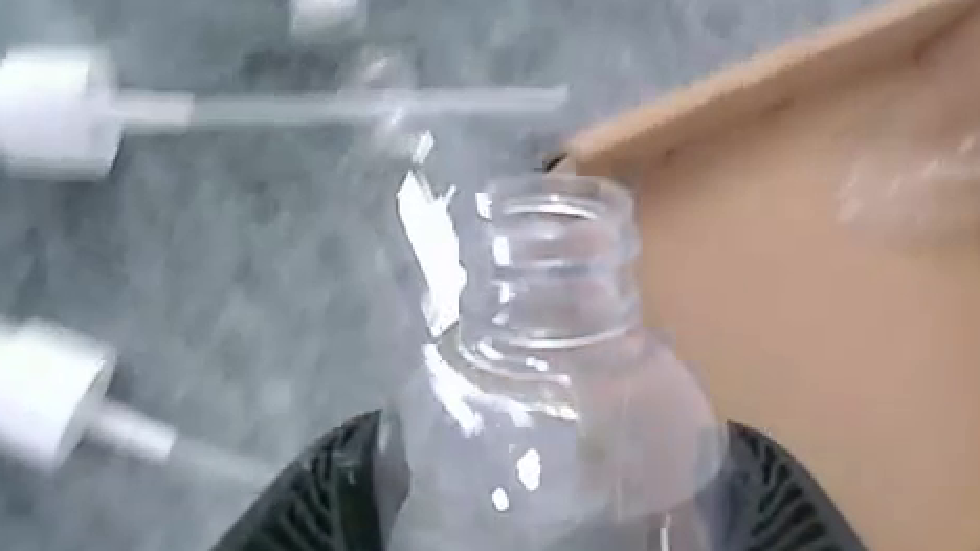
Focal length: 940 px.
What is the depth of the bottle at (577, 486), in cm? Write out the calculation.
True size ≈ 4.4 cm
Edge pixels: (377, 486), (725, 486)
Size in pixels = 725 - 377 = 348 px
Distance from the camera = focal length × true size / size in pixels = 940 × 4.4 / 348 = 11.9 cm
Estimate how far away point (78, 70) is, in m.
0.201
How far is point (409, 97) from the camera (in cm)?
24.1
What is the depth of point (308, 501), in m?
0.109
